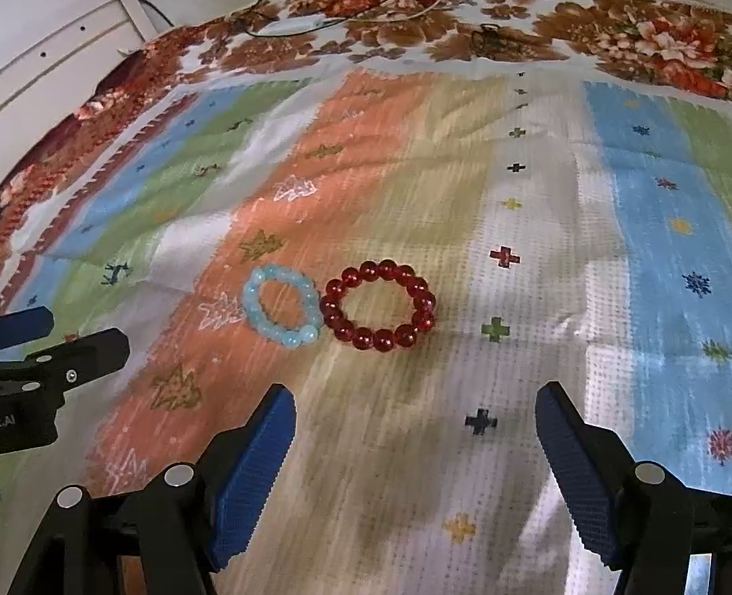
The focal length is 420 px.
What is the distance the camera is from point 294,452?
0.691 ft

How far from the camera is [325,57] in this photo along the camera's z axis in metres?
0.606

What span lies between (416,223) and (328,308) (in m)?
0.095

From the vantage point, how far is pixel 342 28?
0.663 metres

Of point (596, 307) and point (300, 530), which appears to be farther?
point (596, 307)

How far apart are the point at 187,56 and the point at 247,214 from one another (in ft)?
2.279

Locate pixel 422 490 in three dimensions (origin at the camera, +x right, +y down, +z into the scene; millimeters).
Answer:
(25, 93, 184)

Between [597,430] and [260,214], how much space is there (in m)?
0.323

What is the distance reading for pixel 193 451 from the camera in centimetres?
22.0

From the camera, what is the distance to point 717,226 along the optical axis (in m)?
0.243

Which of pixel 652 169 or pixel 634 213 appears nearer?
pixel 634 213

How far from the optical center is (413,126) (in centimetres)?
40.3

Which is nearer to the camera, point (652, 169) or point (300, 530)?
point (300, 530)

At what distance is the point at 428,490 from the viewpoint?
7.22 inches

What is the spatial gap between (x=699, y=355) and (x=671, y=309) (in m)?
0.036

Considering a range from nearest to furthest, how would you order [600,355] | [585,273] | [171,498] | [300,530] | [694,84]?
[171,498] < [300,530] < [600,355] < [585,273] < [694,84]

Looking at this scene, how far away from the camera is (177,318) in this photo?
11.48 inches

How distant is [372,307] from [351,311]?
0.014 m

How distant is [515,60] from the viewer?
1.596 feet

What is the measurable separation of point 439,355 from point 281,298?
0.118 metres

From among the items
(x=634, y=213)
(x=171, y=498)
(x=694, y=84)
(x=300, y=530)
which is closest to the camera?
(x=171, y=498)

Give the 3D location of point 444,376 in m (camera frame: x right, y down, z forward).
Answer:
(0.042, 0.043, 0.221)

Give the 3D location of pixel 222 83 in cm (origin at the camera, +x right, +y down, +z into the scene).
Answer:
(-26.1, -36.6, 62.8)
